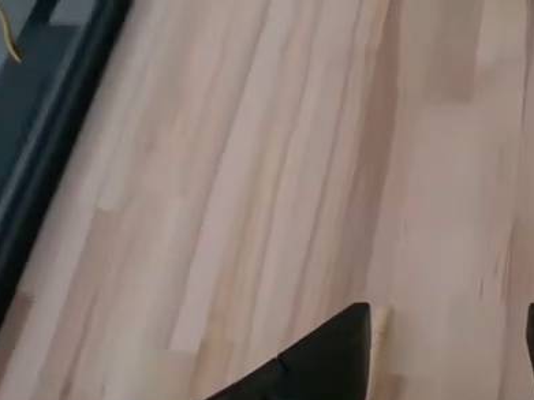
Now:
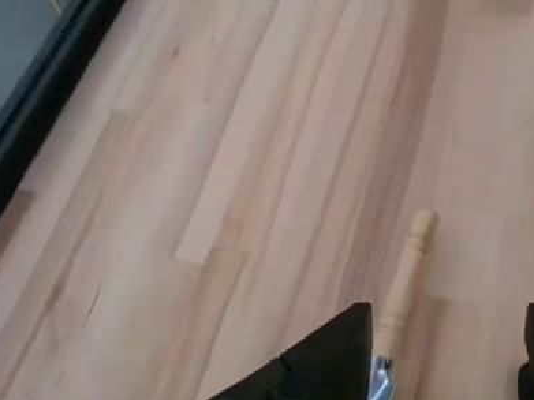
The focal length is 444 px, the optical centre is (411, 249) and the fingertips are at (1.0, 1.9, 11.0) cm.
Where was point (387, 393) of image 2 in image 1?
out of view
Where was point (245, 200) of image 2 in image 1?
[226, 293]
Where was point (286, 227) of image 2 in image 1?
[264, 318]
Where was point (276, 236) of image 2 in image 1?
[257, 327]
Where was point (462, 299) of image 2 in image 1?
[416, 375]
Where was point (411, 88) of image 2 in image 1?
[367, 180]
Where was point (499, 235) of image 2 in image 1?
[446, 316]
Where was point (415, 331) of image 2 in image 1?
out of view
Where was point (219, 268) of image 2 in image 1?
[209, 357]
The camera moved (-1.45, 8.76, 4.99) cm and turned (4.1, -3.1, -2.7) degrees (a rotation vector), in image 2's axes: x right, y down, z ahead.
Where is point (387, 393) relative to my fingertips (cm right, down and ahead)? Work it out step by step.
Same point in image 1: out of view, so can't triangulate
Depth ≈ 24.7 cm
Right of the camera = (x − centre x) × depth / focal length = (387 − 411) × 24.7 / 444 = -1.3 cm
Down from the camera = (y − centre y) × depth / focal length = (393 − 249) × 24.7 / 444 = 8.0 cm
Offset = (right, down, depth) − fingertips = (-1.3, 8.0, 24.7) − (1.0, 1.9, 11.0) = (-2.3, 6.1, 13.7) cm
Would the fingertips close on that exact spot? no
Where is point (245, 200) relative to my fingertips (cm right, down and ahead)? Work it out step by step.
Same point in image 1: (226, 293)
Lens distortion: small
Corrected for the turn = (226, 293) rotated by (-4.1, 3.1, 2.7) degrees = (250, 316)
Shift in y = 316 − 200 = 116 px
Pixels from centre = 316 − 249 = 67 px
Depth = (focal length × move down − pixels from centre × move ahead) / shift = (444 × 8.76 − 67 × 4.99) / 116 = (3889.44 − 334.33) / 116 = 3555.11 / 116 = 30.6 cm
Right of the camera ≈ -11.6 cm
Down from the camera ≈ -3.5 cm
Offset = (right, down, depth) − fingertips = (-11.6, -3.5, 30.6) − (1.0, 1.9, 11.0) = (-12.6, -5.4, 19.6) cm
Would the fingertips close on that exact spot? no
